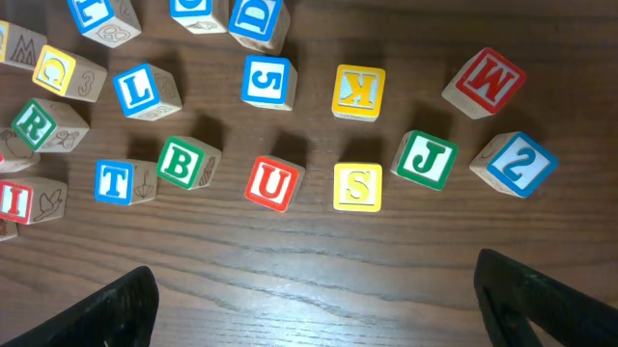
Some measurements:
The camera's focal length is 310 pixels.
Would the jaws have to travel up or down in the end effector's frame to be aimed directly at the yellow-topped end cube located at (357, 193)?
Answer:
down
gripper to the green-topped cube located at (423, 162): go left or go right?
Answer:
right
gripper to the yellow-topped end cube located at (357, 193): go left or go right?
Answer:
right
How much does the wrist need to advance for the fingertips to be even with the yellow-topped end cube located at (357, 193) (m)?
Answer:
0.104 meters
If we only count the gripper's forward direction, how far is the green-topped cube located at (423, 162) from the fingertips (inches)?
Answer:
4.2 inches
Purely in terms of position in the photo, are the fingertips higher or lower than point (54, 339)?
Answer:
higher
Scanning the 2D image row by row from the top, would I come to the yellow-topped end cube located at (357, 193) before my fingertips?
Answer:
yes
